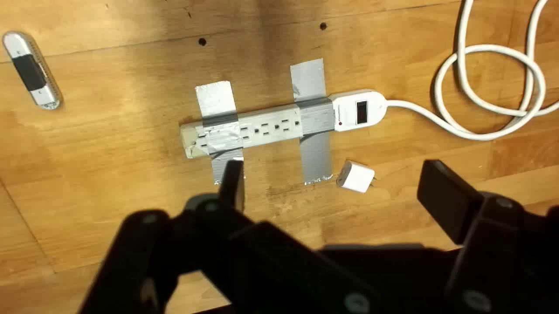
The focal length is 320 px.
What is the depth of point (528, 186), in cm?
60.9
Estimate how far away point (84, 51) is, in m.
0.390
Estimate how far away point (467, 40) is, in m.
0.477
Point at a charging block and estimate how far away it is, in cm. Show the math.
Position in the image: (358, 176)
Opposite edges: (340, 172), (371, 182)
Size in the image = sqrt((371 - 340)**2 + (182 - 172)**2) = 33 px
Physical size ~ 5.1 cm
Depth = focal length * physical size / size in the image = 320 * 5.1 / 33 = 49.5 cm
